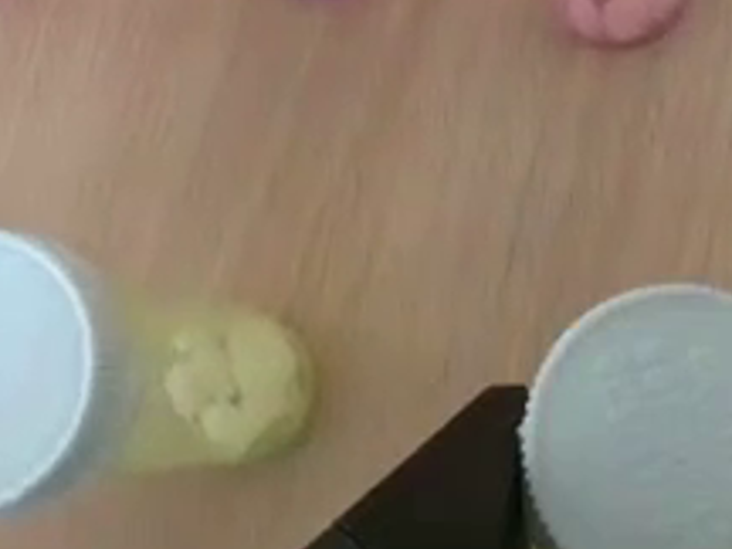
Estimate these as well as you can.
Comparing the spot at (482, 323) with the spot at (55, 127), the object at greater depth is the spot at (55, 127).
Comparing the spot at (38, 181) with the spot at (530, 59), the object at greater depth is the spot at (38, 181).
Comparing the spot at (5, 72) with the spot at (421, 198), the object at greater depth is the spot at (5, 72).
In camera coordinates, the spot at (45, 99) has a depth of 183 mm.
